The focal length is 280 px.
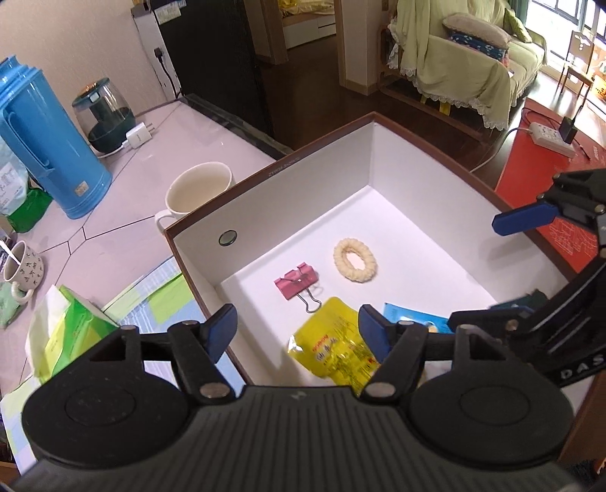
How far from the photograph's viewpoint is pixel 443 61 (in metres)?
1.231

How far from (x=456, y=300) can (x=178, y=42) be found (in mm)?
891

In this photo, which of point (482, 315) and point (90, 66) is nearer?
point (482, 315)

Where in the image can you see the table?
(124, 211)

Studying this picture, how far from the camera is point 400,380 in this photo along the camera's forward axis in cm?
6.2

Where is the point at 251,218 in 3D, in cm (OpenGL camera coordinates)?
(-4.5, 2.3, -27.2)

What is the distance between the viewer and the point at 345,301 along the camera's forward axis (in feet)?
0.946

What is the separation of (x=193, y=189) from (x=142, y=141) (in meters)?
0.325

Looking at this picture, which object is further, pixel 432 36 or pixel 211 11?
pixel 432 36

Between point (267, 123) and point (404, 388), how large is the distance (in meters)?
1.123

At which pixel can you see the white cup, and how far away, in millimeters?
[198,187], 318 millimeters

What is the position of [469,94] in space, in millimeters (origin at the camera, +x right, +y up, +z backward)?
(1002, 862, -1258)

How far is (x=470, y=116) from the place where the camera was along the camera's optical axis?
1516mm

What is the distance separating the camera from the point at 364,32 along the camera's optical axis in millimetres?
1420

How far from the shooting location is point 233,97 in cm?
87.9

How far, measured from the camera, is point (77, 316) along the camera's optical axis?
242 millimetres

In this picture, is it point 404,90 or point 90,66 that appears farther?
point 404,90

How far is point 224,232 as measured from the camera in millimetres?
261

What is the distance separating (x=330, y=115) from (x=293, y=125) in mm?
251
